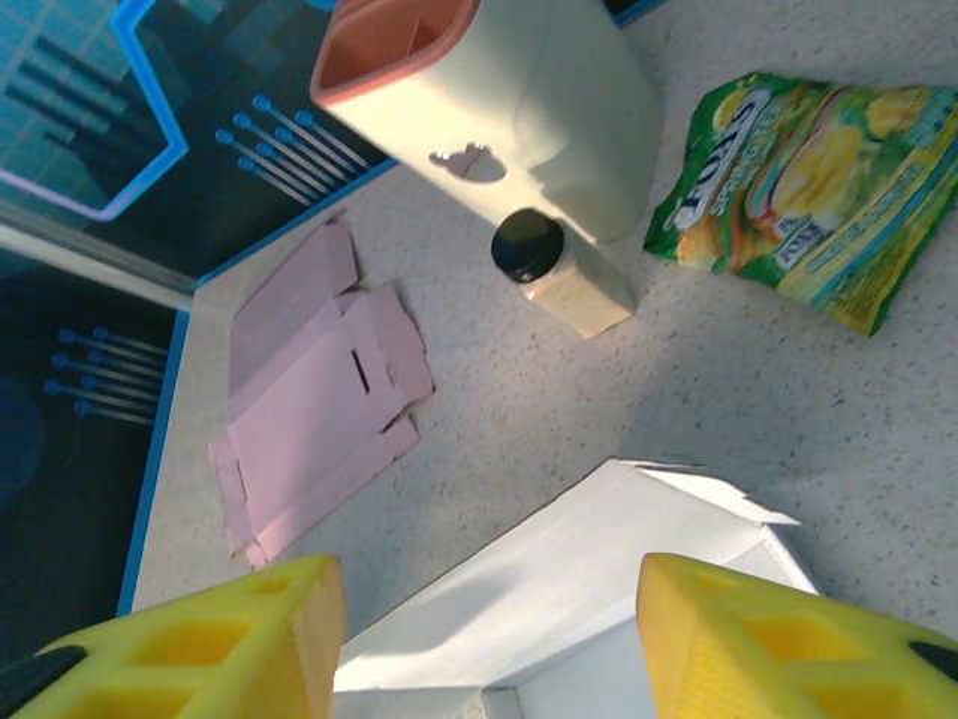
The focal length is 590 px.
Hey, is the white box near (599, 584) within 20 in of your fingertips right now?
yes
